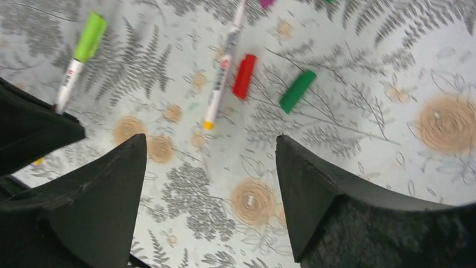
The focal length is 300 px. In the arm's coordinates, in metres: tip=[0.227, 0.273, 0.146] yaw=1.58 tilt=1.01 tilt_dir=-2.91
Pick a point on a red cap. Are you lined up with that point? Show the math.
Red cap: at (247, 63)
Going straight down, the gripper lands at: (262, 136)
Gap right in the image: about -0.010 m
Gap up in the image: about 0.066 m
Image right, in the arm's axes = (cos(yaw), sin(yaw)) = (cos(1.58), sin(1.58)) = (-0.009, 1.000)
Image up, in the arm's axes = (-sin(yaw), cos(yaw)) = (-1.000, -0.009)
Move = gap right * image right + gap up * image up = -0.010 * (-0.009, 1.000) + 0.066 * (-1.000, -0.009) = (-0.066, -0.011) m
Goal = tip + move = (0.227, 0.273) + (-0.066, -0.011) = (0.161, 0.262) m
Length of the move = sqrt((-0.066)^2 + (-0.011)^2) = 0.067 m
Lined up (within 0.02 m)? 0.067 >= 0.02, so no
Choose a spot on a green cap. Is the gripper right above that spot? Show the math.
Green cap: at (304, 79)
Going straight down, the gripper lands at: (262, 136)
Gap right in the image: about 0.039 m
Gap up in the image: about 0.050 m
Image right, in the arm's axes = (cos(yaw), sin(yaw)) = (cos(1.58), sin(1.58)) = (-0.009, 1.000)
Image up, in the arm's axes = (-sin(yaw), cos(yaw)) = (-1.000, -0.009)
Move = gap right * image right + gap up * image up = 0.039 * (-0.009, 1.000) + 0.050 * (-1.000, -0.009) = (-0.050, 0.039) m
Goal = tip + move = (0.227, 0.273) + (-0.050, 0.039) = (0.177, 0.312) m
Length of the move = sqrt((-0.050)^2 + 0.039^2) = 0.063 m
Lined up (within 0.02 m)? 0.063 >= 0.02, so no
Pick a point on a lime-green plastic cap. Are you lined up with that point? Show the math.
Lime-green plastic cap: at (87, 43)
Going straight down, the gripper lands at: (262, 136)
Gap right in the image: about -0.147 m
Gap up in the image: about 0.084 m
Image right, in the arm's axes = (cos(yaw), sin(yaw)) = (cos(1.58), sin(1.58)) = (-0.009, 1.000)
Image up, in the arm's axes = (-sin(yaw), cos(yaw)) = (-1.000, -0.009)
Move = gap right * image right + gap up * image up = -0.147 * (-0.009, 1.000) + 0.084 * (-1.000, -0.009) = (-0.083, -0.148) m
Goal = tip + move = (0.227, 0.273) + (-0.083, -0.148) = (0.144, 0.125) m
Length of the move = sqrt((-0.083)^2 + (-0.148)^2) = 0.170 m
Lined up (within 0.02 m)? 0.170 >= 0.02, so no
